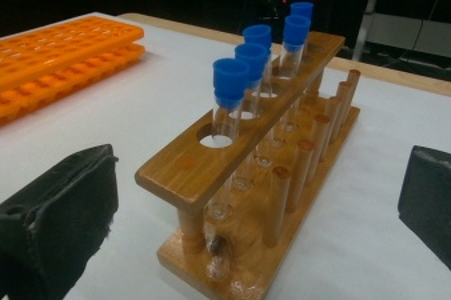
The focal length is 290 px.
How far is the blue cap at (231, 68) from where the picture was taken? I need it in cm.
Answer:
About 13 centimetres.
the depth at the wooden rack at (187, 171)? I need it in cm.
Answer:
About 13 centimetres.
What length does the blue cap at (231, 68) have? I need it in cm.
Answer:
About 2 centimetres.
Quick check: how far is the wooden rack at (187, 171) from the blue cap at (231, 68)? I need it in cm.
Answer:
About 5 centimetres.
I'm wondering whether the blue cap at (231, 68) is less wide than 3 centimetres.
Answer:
Yes.
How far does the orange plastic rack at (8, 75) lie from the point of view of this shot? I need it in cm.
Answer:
About 30 centimetres.
